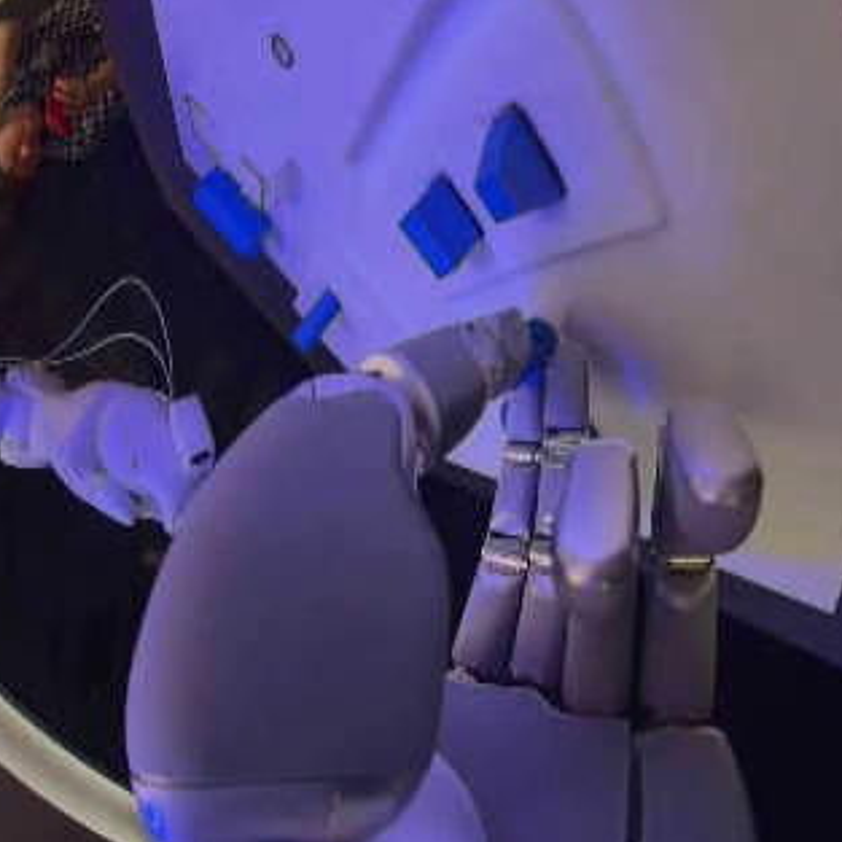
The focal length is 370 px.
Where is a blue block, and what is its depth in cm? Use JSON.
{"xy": [517, 173], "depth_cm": 7.2}
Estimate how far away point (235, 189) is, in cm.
21.2
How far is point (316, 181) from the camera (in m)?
0.16
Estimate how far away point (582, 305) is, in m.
0.11
